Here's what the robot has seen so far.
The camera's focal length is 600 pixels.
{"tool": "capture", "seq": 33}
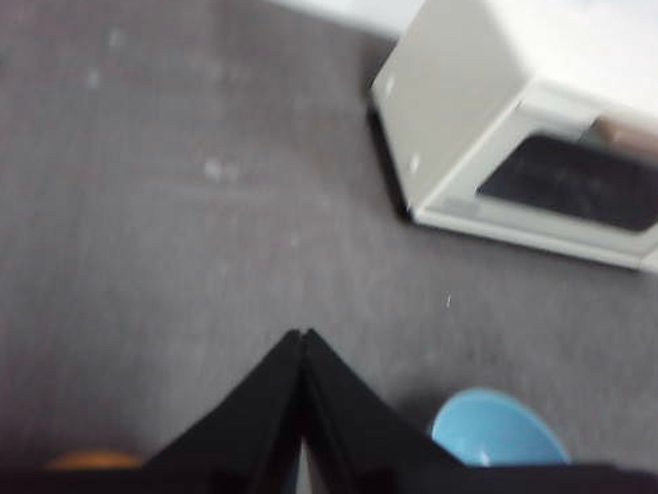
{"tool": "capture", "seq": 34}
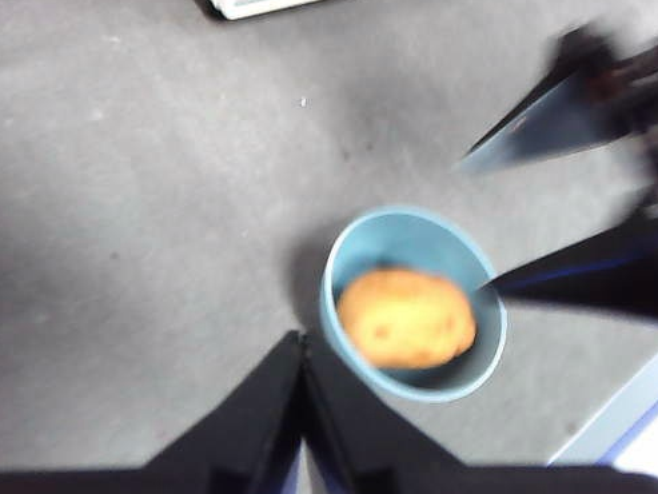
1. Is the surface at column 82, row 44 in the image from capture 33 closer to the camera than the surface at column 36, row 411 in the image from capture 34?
No.
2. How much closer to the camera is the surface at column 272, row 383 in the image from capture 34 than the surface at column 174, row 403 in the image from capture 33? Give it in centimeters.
28.4 cm.
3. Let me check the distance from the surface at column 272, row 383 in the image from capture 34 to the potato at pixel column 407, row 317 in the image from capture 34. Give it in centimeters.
26.6 cm.
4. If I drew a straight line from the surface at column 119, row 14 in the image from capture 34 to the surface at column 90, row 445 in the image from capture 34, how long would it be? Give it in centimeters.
31.1 cm.
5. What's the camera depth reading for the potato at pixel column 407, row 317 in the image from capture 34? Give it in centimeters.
36.2 cm.
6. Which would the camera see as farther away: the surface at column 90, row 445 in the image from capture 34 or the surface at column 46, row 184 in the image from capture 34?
The surface at column 46, row 184 in the image from capture 34.
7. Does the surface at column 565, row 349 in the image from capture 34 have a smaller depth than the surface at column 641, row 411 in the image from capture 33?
Yes.
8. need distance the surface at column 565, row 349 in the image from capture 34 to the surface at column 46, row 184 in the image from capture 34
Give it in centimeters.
38.0 cm.
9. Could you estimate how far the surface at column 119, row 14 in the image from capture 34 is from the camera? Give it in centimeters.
44.8 cm.
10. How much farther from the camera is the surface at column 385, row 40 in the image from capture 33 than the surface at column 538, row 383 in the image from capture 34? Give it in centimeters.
38.7 cm.
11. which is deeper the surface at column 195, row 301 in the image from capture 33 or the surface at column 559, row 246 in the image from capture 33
The surface at column 559, row 246 in the image from capture 33.
